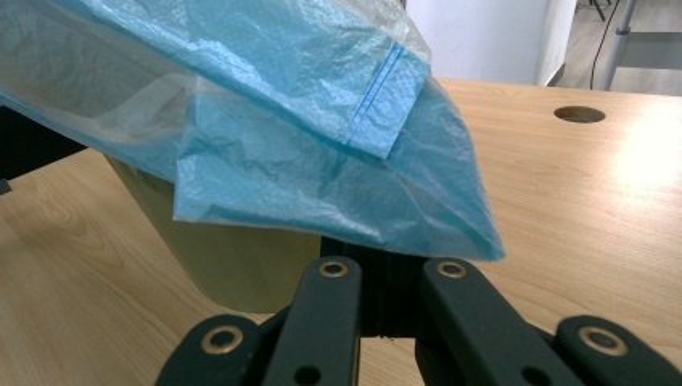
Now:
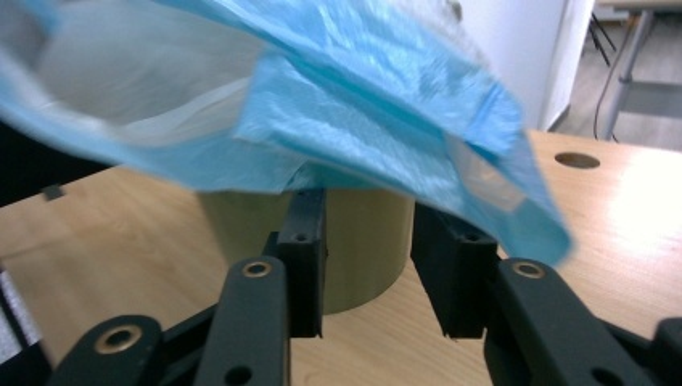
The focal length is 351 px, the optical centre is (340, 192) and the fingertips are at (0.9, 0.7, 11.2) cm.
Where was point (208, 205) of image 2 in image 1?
[134, 190]
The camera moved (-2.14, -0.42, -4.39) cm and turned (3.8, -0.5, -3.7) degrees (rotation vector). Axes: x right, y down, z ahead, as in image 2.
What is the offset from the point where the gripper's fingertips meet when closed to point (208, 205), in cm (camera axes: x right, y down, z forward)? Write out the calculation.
Match in image 1: (134, 190)
Lens distortion: small
Without the rotation = (134, 190) rotated by (-3.8, 0.5, 3.7) degrees = (138, 200)
Parallax in x = 138 − 208 = -70 px
Pixels from centre = 138 − 340 = -202 px
Depth = (focal length × move right − pixels from centre × move ahead) ÷ parallax = (351 × (-2.14) − (-202) × (-4.39)) ÷ (-70) = (-751.14 − 886.78) ÷ (-70) = -1637.92 ÷ (-70) = 23.4 cm
Right of the camera = (x − centre x) × depth ÷ focal length = (208 − 340) × 23.4 ÷ 351 = -8.8 cm
Down from the camera = (y − centre y) × depth ÷ focal length = (205 − 192) × 23.4 ÷ 351 = 0.9 cm
From the fingertips = (right, down, depth) − fingertips = (-8.8, 0.9, 23.4) − (0.9, 0.7, 11.2) = (-9.7, 0.2, 12.2) cm
Between the fingers? no
